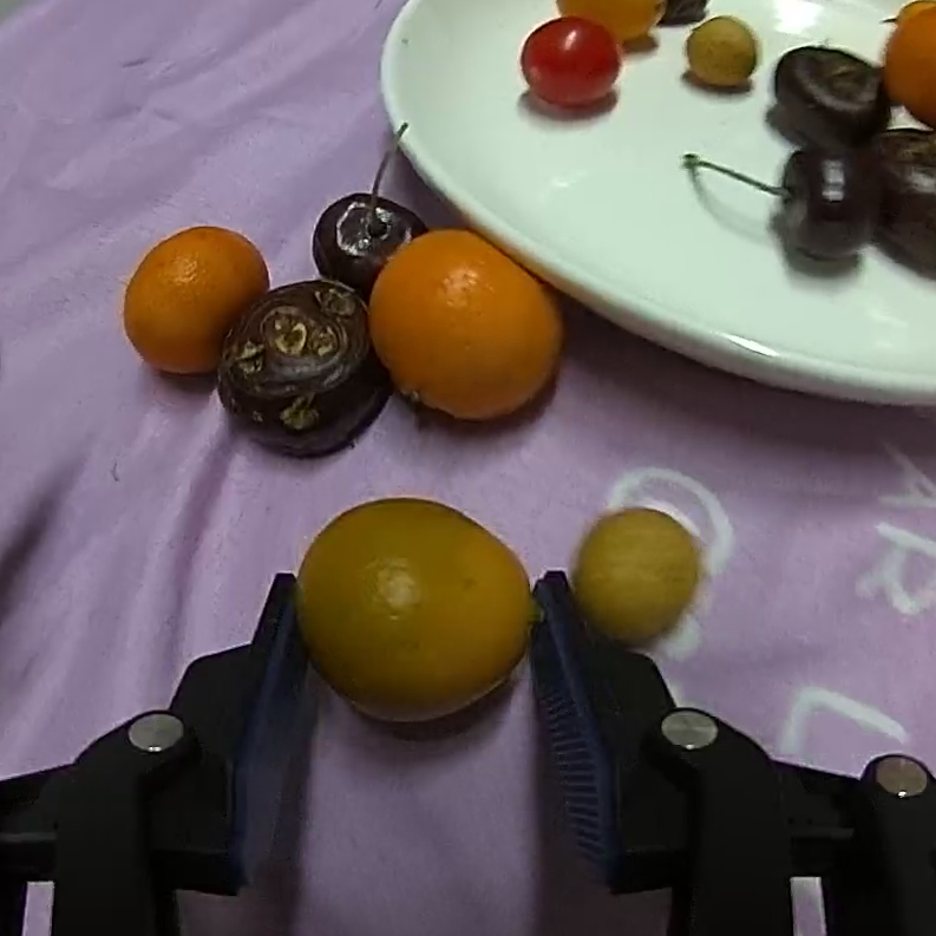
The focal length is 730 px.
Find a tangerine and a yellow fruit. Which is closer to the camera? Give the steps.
Tangerine: at (465, 329), depth: about 13.5 cm
Yellow fruit: at (412, 601), depth: about 10.2 cm
Depths: 10.2 < 13.5
Answer: yellow fruit
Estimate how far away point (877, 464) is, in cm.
13.7
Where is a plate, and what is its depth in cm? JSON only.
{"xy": [674, 255], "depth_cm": 17.1}
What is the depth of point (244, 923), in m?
0.106
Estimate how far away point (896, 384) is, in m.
0.110
